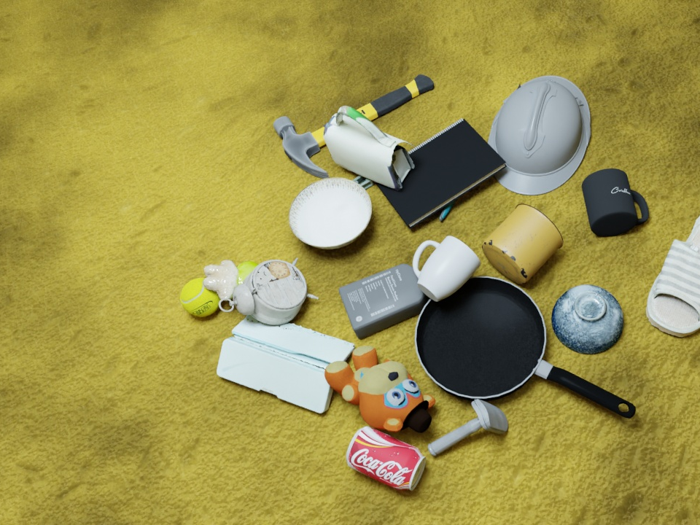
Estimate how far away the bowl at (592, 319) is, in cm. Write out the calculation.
Edges: (551, 319), (623, 319)
Actual span across the view ≈ 11.3 cm
Span in the image = 623 - 551 = 72 px
Focal length ≈ 670 px
Distance = focal length · actual span / span in the image = 670 · 11.3 / 72 = 105.2 cm
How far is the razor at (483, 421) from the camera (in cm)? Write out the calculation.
Edges: (427, 447), (507, 420)
Actual span across the view ≈ 12.4 cm
Span in the image = √((507 - 427)² + (447 - 420)²) = 84 px
Distance = focal length · actual span / span in the image = 670 · 12.4 / 84 = 98.9 cm
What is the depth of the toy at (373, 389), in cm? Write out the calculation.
Edges: (352, 352), (428, 428)
Actual span across the view ≈ 16.1 cm
Span in the image = √((428 - 352)² + (428 - 352)²) = 107 px
Distance = focal length · actual span / span in the image = 670 · 16.1 / 107 = 100.8 cm
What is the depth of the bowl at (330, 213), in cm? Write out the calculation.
Edges: (288, 213), (372, 213)
Actual span across the view ≈ 14.6 cm
Span in the image = 372 - 288 = 84 px
Distance = focal length · actual span / span in the image = 670 · 14.6 / 84 = 116.5 cm
